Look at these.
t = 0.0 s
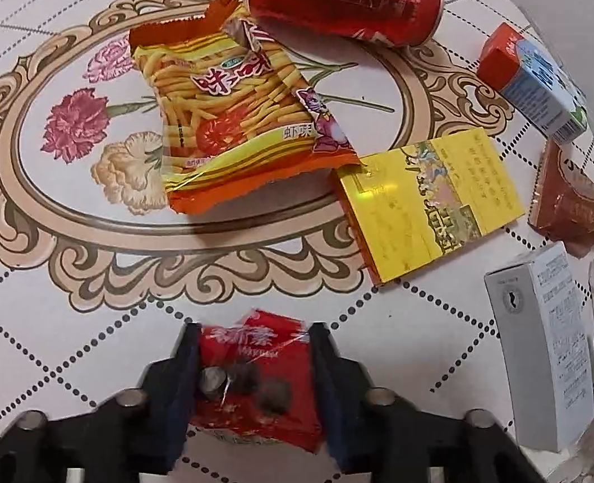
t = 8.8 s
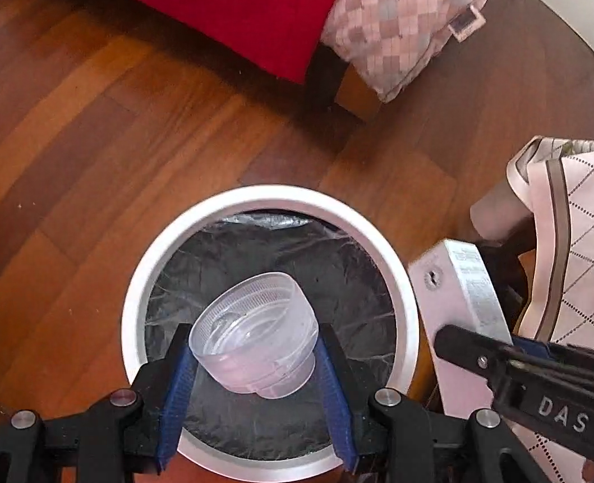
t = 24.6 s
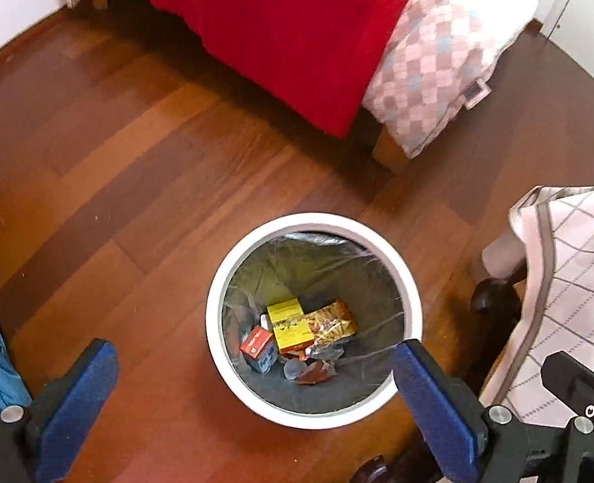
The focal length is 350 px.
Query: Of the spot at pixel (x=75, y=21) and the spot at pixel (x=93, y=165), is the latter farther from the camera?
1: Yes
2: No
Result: 2
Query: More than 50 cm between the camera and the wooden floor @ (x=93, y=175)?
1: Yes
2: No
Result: 1
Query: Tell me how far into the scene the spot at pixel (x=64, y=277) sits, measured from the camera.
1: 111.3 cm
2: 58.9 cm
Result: 2
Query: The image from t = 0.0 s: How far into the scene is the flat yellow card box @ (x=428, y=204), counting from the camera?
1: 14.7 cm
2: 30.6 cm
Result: 1
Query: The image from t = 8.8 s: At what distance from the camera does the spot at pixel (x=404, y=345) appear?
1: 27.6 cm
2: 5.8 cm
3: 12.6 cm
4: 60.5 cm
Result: 1
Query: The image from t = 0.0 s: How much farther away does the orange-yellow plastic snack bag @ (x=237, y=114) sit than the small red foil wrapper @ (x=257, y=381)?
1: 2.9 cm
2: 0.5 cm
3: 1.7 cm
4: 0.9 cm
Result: 1
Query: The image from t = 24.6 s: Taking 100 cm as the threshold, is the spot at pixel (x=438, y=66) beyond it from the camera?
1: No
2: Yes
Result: 1
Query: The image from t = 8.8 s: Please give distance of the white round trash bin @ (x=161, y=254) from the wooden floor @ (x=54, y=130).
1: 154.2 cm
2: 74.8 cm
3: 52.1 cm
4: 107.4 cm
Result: 3
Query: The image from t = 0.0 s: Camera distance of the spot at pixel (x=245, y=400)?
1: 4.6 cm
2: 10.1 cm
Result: 2
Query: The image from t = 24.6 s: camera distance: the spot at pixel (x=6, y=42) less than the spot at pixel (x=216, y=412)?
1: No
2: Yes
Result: 1
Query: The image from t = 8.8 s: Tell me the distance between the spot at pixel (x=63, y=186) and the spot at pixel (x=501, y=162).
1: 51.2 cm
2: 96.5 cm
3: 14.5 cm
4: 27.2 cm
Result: 2
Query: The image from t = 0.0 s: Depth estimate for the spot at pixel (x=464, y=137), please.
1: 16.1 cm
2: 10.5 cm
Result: 1
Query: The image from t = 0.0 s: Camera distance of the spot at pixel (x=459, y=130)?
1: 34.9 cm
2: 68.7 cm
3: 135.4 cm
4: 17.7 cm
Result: 4
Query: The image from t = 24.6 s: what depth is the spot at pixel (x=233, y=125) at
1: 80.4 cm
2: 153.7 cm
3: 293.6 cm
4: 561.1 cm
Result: 1
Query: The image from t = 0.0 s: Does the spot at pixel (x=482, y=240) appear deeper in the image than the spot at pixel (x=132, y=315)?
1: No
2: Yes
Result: 2
